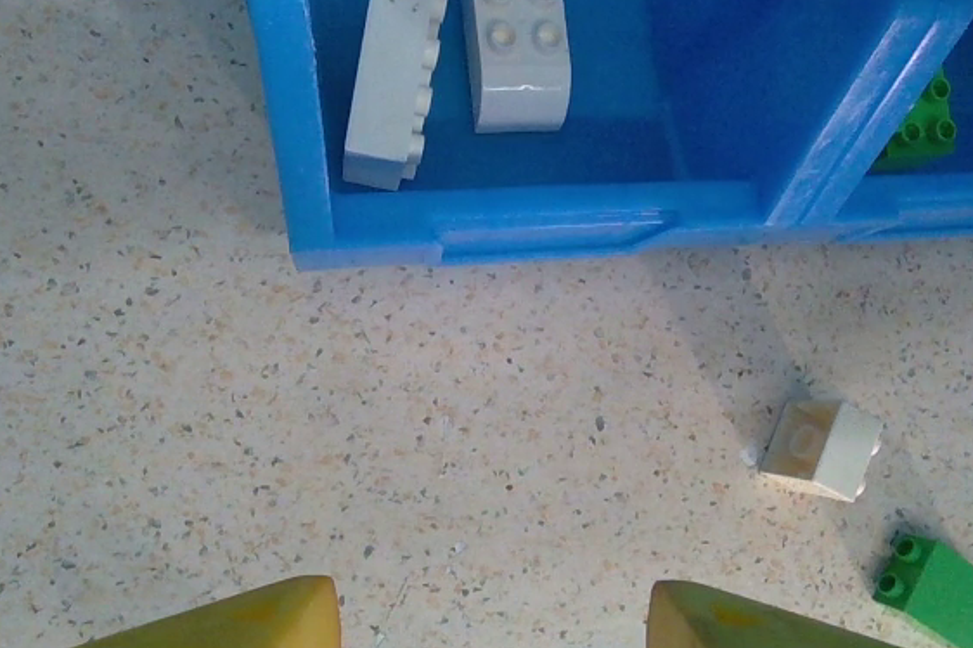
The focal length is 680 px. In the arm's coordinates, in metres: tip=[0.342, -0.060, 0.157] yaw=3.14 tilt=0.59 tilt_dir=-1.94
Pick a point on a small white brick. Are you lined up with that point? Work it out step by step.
Small white brick: at (515, 26)
Going straight down, the gripper lands at: (396, 498)
Error right in the picture ≈ 0.035 m
Error up in the picture ≈ 0.159 m
Picture right, in the arm's axes = (cos(yaw), sin(yaw)) = (cos(3.14), sin(3.14)) = (-1.000, 0.002)
Picture up, in the arm's axes = (-sin(yaw), cos(yaw)) = (-0.002, -1.000)
Move = error right * picture right + error up * picture up = 0.035 * (-1.000, 0.002) + 0.159 * (-0.002, -1.000) = (-0.035, -0.159) m
New position = tip + move = (0.342, -0.060) + (-0.035, -0.159) = (0.307, -0.219) m
Length of the move = sqrt((-0.035)^2 + (-0.159)^2) = 0.163 m
Lined up (within 0.02 m)? 0.163 >= 0.02, so no
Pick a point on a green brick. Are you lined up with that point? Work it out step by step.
Green brick: at (927, 581)
Going straight down, the gripper lands at: (396, 498)
Error right in the picture ≈ 0.203 m
Error up in the picture ≈ -0.036 m
Picture right, in the arm's axes = (cos(yaw), sin(yaw)) = (cos(3.14), sin(3.14)) = (-1.000, 0.002)
Picture up, in the arm's axes = (-sin(yaw), cos(yaw)) = (-0.002, -1.000)
Move = error right * picture right + error up * picture up = 0.203 * (-1.000, 0.002) + (-0.036) * (-0.002, -1.000) = (-0.203, 0.036) m
New position = tip + move = (0.342, -0.060) + (-0.203, 0.036) = (0.139, -0.024) m
Length of the move = sqrt((-0.203)^2 + 0.036^2) = 0.206 m
Lined up (within 0.02 m)? 0.206 >= 0.02, so no
